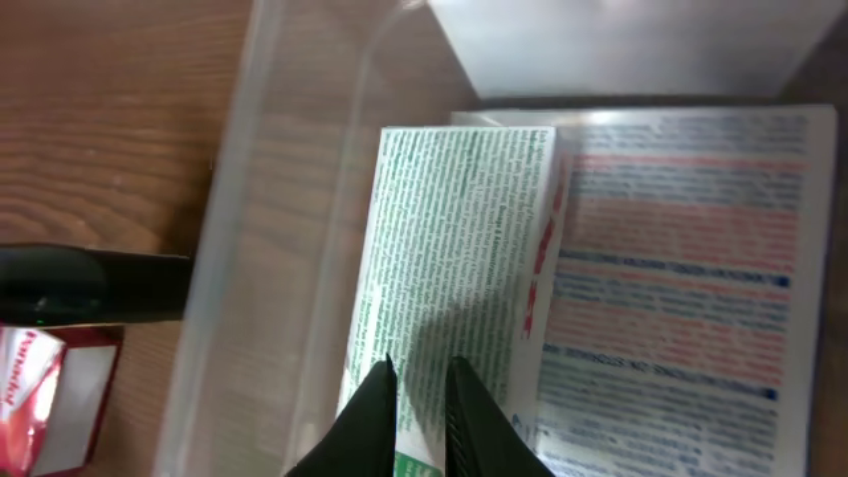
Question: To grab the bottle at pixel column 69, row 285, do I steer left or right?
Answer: left

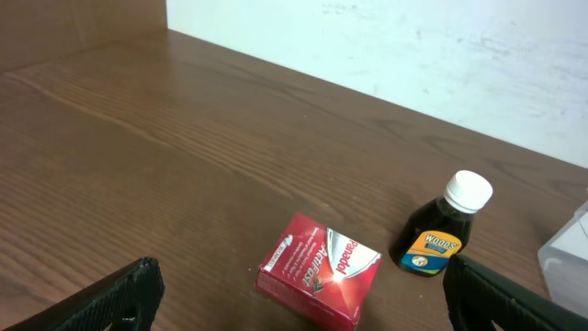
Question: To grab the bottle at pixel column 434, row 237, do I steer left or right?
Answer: right

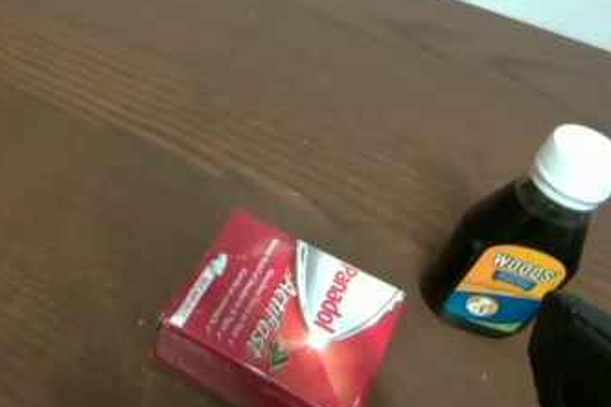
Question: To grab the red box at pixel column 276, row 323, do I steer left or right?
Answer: right

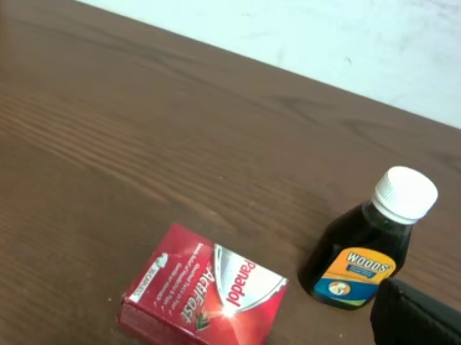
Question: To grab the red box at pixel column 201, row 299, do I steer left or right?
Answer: right

